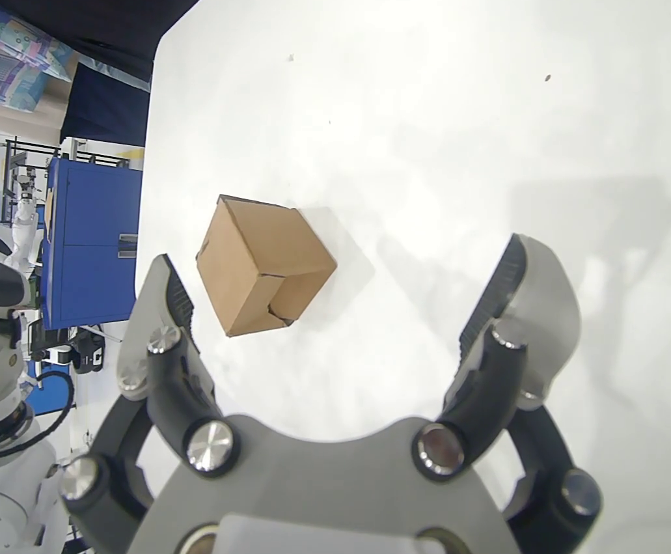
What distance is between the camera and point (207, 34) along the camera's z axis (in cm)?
43.2

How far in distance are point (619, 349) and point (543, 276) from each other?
0.12 meters

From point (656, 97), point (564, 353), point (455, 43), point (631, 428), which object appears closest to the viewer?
point (564, 353)

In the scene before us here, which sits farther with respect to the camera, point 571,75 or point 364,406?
point 364,406

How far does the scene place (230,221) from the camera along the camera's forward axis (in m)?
0.24

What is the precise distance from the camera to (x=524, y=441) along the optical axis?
0.08 metres

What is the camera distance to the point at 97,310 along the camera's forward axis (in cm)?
117.9

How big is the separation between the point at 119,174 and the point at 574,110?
1.42 metres

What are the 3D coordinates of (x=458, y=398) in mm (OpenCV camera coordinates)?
(28, 26, 72)

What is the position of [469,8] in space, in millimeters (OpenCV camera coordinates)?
(91, -177, 181)

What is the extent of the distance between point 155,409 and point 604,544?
22.9 cm

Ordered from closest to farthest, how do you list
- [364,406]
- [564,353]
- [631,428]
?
[564,353] → [631,428] → [364,406]

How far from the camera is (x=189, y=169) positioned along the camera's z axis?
1.593ft

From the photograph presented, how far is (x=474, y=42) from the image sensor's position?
18.3 centimetres

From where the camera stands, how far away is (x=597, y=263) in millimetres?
157

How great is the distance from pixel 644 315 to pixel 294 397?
0.28 m

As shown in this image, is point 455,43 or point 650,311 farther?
point 455,43

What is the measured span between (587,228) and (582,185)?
23mm

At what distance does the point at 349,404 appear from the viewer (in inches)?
10.97

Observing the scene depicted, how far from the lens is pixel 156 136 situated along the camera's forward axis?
59.8 cm

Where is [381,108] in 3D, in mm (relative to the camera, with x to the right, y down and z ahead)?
(41, -136, 234)

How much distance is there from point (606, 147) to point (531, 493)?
0.16m

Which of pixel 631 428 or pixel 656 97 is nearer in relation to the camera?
pixel 656 97
